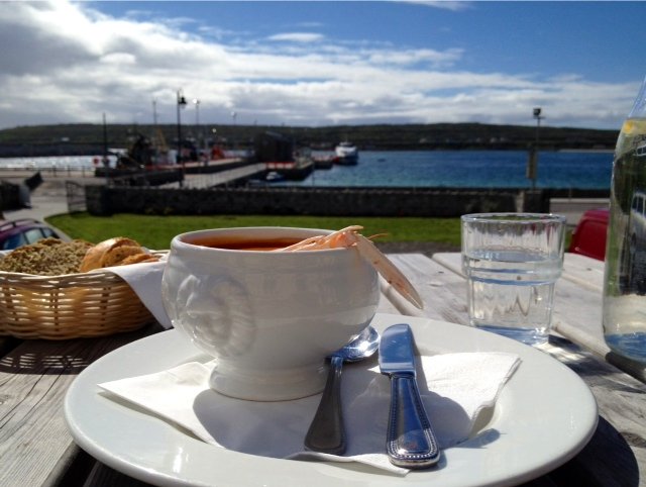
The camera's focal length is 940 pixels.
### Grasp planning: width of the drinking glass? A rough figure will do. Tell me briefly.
That'd be about 8 centimeters.

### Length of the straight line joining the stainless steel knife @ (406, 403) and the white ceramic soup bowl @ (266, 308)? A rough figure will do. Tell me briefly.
That's roughly 9 centimeters.

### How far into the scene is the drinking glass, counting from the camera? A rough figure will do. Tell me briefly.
I'd estimate 73 centimeters.

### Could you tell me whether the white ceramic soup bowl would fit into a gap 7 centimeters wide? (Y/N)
N.

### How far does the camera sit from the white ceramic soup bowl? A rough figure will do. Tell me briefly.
Roughly 52 centimeters from the viewpoint.

